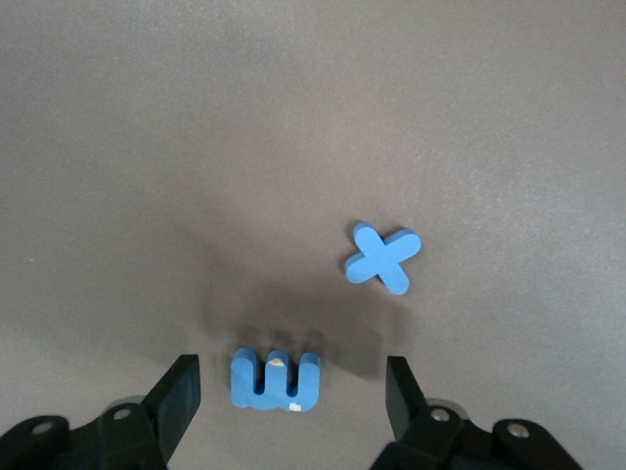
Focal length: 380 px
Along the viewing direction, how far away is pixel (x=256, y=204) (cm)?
The camera is 14.4 cm from pixel (x=256, y=204).

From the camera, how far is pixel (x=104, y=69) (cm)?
Depth: 13.4 cm.

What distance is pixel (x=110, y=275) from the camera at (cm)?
It's roughly 15.3 cm from the lens.

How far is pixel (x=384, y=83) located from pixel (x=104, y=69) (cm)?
Just about 10.0 cm.

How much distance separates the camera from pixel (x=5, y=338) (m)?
Roughly 0.162 m from the viewpoint.

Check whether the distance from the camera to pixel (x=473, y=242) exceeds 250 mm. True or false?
false

